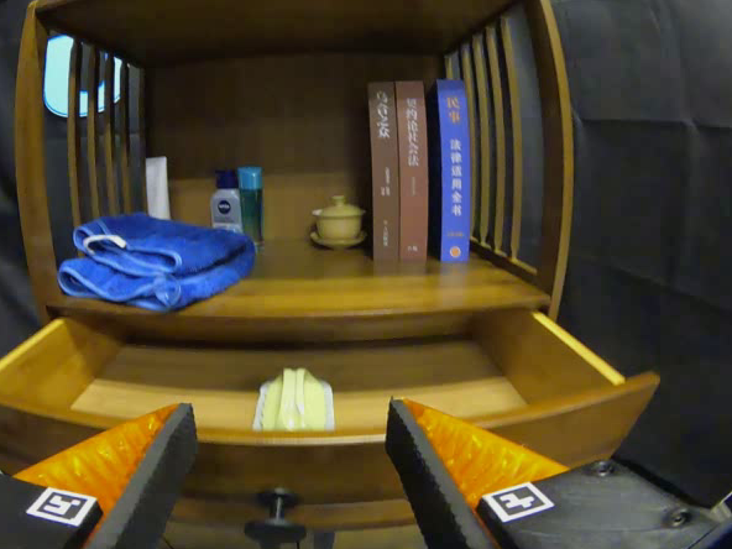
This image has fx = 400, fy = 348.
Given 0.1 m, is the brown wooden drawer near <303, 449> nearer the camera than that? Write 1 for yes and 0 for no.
0
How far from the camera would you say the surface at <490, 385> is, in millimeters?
422 mm
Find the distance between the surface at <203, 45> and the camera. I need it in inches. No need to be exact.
18 in
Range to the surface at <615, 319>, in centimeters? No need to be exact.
86 cm
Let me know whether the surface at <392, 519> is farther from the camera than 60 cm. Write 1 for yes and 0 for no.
0
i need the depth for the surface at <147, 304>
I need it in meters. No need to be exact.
0.34 m
